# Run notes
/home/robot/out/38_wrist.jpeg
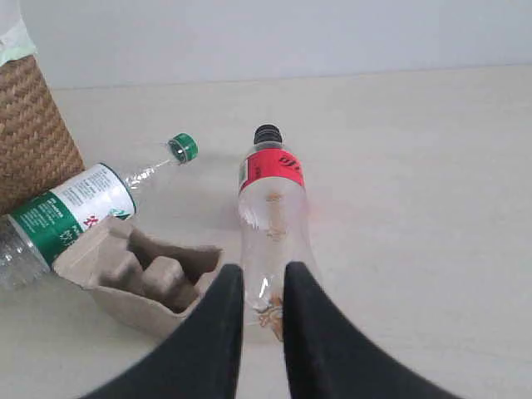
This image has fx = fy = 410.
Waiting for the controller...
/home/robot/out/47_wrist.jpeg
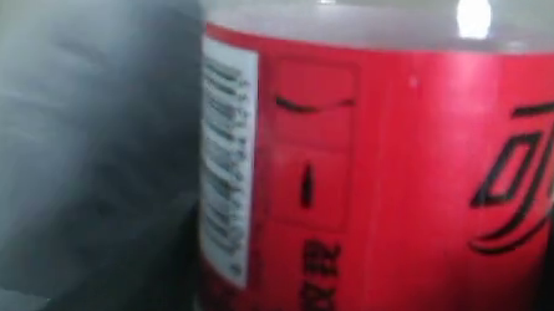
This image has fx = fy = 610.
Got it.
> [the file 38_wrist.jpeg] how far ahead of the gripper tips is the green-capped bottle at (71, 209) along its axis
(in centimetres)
23.3 centimetres.
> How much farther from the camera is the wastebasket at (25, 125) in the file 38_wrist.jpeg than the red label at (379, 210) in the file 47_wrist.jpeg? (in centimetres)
31.3 centimetres.
